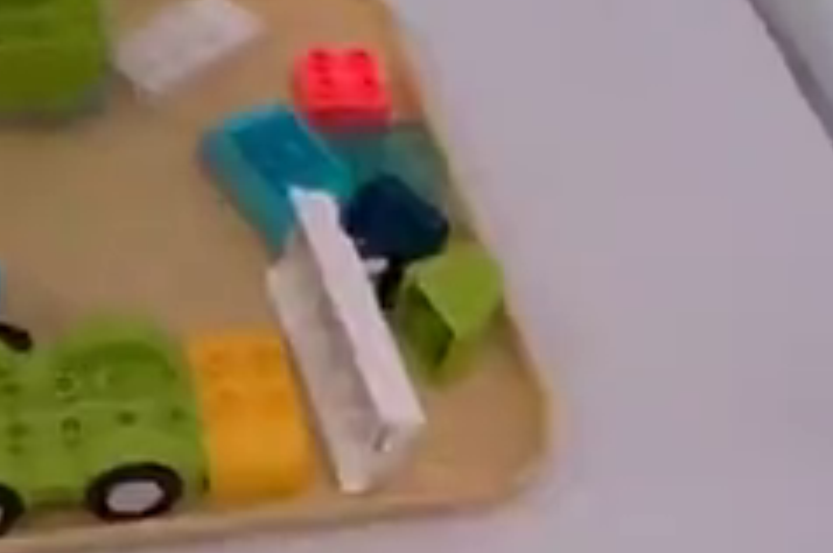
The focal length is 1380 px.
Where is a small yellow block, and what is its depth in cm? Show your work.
Pixel: (243, 372)
Edges: (203, 423), (299, 407)
Apparent size = √((299 - 203)² + (423 - 407)²) = 97 px
True size ≈ 3.1 cm
Depth = focal length × true size / apparent size = 1380 × 3.1 / 97 = 44.1 cm
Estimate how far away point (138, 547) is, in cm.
42.1
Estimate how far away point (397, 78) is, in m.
0.55
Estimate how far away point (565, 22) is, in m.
0.60
